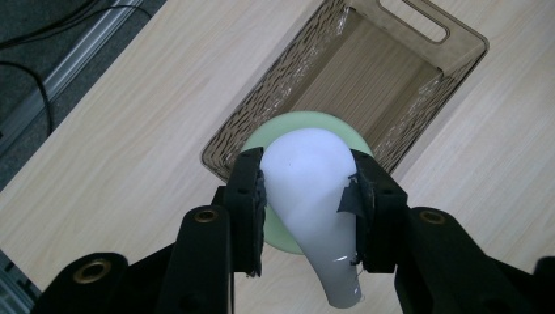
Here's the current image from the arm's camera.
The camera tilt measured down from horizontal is 84 degrees.
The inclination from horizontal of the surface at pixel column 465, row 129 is 0 degrees.
